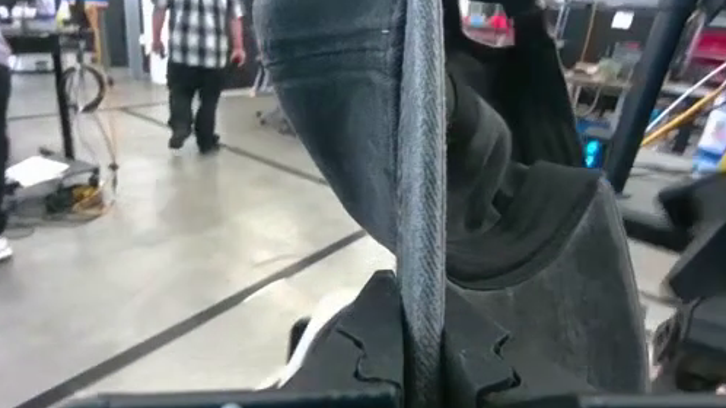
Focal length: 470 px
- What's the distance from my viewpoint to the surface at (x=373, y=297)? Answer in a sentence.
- I'd say 9.1 cm.
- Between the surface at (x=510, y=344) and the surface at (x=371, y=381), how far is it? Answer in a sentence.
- They're about 2.4 cm apart.
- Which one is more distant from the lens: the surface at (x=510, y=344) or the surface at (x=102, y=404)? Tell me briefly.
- Farther: the surface at (x=510, y=344)
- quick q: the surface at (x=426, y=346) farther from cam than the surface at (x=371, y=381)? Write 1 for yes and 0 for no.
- 1
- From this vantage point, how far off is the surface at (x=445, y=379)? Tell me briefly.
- Approximately 7.7 cm.
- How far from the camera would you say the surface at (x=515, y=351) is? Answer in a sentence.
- That's 7.0 cm.
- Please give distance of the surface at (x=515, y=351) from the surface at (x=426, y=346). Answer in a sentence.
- That's roughly 1.8 cm.
